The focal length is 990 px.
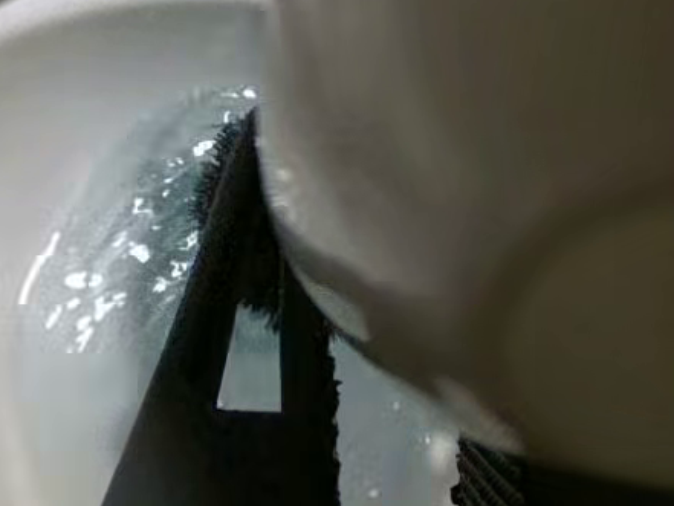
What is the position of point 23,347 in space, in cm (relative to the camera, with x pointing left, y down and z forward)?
(11.7, 3.4, 36.6)

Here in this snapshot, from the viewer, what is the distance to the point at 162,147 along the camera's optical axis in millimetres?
382

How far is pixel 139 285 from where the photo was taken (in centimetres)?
39.5

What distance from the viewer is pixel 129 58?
32.4 centimetres

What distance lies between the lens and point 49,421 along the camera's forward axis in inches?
14.80

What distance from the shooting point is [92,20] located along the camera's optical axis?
0.978 ft

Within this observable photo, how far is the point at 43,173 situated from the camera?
1.126 feet

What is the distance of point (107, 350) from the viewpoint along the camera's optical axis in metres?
0.390

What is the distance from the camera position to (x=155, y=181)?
38.8 centimetres

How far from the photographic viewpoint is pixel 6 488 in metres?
0.367
